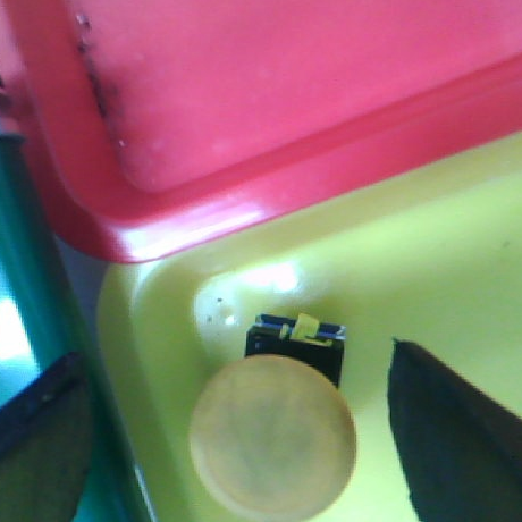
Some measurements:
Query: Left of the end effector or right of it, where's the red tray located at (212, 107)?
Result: Left
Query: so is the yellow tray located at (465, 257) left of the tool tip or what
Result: No
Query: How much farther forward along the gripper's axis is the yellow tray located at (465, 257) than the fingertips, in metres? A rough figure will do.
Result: Approx. 0.08 metres
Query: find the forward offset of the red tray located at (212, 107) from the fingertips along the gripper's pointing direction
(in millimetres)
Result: Approx. 107 millimetres
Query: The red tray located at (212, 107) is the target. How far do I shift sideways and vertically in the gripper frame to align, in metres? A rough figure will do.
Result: Left 0.01 metres, up 0.04 metres
